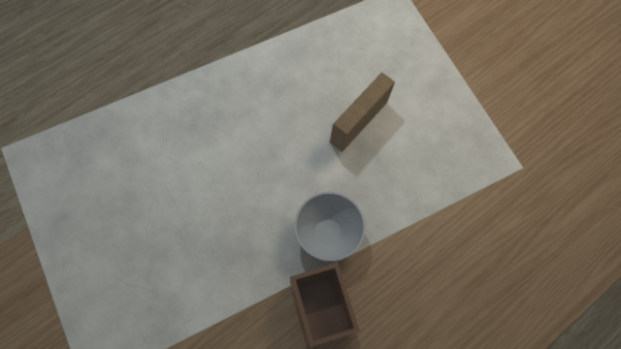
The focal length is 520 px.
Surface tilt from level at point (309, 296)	0°
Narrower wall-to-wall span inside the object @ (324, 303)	2 inches
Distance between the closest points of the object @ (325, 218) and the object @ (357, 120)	3 inches
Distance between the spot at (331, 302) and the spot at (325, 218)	4 inches
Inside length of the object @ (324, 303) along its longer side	3 inches
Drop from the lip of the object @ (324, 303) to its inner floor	2 inches
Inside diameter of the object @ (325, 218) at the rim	3 inches
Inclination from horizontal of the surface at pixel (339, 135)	89°
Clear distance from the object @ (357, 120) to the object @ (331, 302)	7 inches
